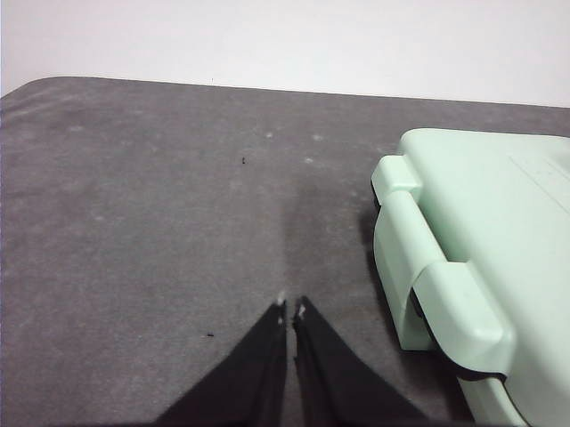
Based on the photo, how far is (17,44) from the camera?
2.027 ft

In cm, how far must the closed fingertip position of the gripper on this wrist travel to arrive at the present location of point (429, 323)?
10.4

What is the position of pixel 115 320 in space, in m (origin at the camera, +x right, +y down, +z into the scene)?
(-0.111, 0.067, 0.255)

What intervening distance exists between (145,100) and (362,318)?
471 millimetres

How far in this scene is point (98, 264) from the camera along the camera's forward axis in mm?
296

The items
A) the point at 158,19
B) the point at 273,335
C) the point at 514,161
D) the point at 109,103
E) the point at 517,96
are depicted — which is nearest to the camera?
the point at 273,335

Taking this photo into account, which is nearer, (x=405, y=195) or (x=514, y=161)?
(x=405, y=195)

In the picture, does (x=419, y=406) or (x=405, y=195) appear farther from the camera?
(x=405, y=195)

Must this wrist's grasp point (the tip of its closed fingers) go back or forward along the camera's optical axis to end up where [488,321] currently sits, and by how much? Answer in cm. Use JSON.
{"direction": "forward", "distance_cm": 5.3}

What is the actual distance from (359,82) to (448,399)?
56.5 centimetres

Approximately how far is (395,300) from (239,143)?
308 mm

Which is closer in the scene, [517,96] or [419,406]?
[419,406]

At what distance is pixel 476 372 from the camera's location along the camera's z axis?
181 millimetres

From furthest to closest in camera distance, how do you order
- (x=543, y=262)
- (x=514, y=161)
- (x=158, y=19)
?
1. (x=158, y=19)
2. (x=514, y=161)
3. (x=543, y=262)

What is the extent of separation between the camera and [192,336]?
0.818 feet

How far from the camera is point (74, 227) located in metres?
0.329

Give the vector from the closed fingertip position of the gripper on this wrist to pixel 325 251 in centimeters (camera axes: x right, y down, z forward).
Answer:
(2.7, 0.1, 20.7)

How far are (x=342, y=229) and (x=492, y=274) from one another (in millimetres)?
171

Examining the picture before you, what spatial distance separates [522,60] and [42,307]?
757 mm

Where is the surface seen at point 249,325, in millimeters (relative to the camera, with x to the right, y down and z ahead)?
(-27, 72, 260)

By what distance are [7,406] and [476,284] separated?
0.242 metres

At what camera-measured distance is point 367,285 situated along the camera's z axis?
30.1cm

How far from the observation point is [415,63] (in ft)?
2.213

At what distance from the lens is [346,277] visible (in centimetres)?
30.6

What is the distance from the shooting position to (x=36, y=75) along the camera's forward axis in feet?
2.122

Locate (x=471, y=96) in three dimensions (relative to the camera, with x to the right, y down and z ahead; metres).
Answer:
(0.315, -0.207, 0.713)

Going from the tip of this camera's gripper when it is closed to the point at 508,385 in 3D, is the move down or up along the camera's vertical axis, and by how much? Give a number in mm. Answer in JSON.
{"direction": "down", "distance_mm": 44}
